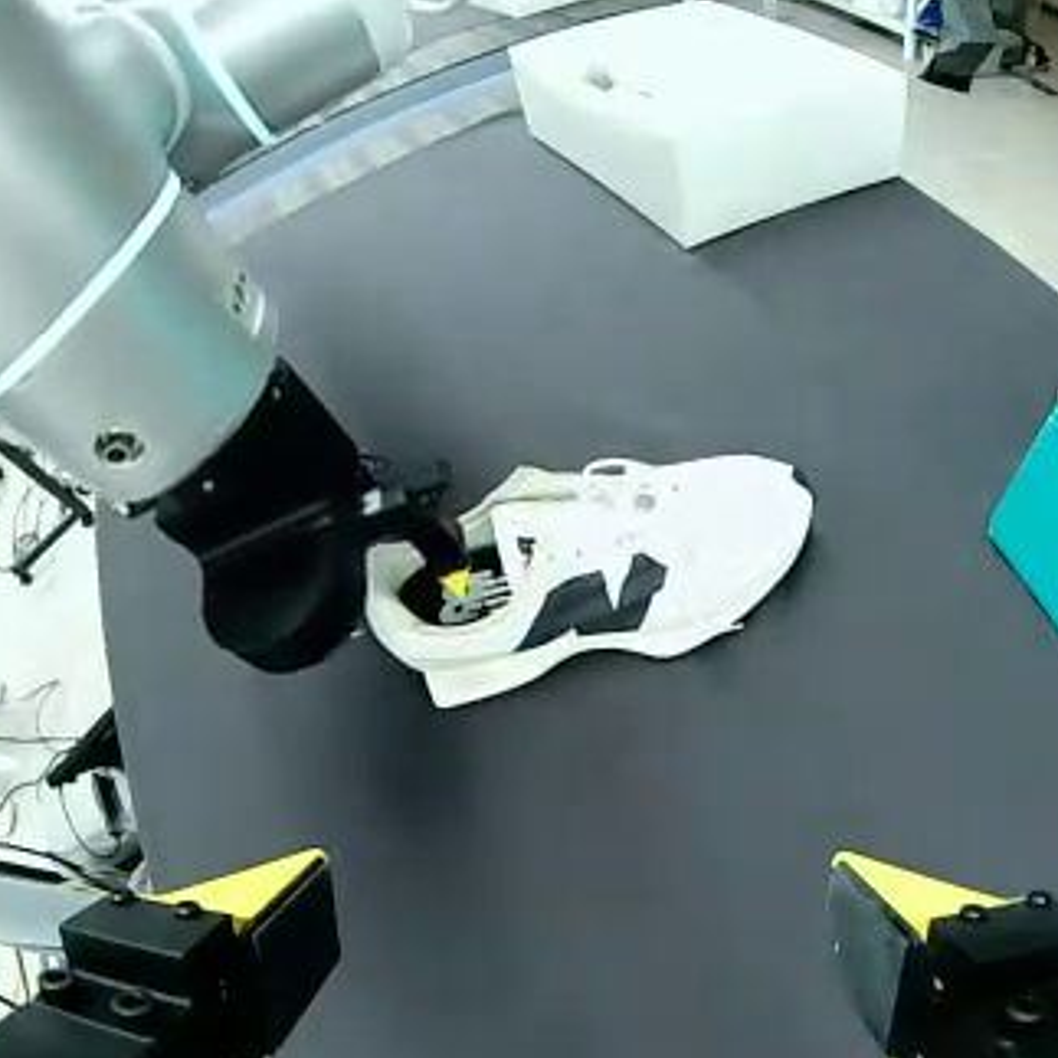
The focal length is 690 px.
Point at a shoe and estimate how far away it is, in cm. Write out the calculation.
Pixel: (623, 555)
Endpoints: (569, 472), (610, 650)
Apparent size = √((610 − 569)² + (650 − 472)²) = 183 px
Actual size ≈ 11.2 cm
Depth = focal length × actual size ÷ apparent size = 690 × 11.2 ÷ 183 = 42.2 cm
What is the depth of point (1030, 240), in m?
1.609
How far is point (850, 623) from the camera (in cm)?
43.2
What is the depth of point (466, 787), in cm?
43.2
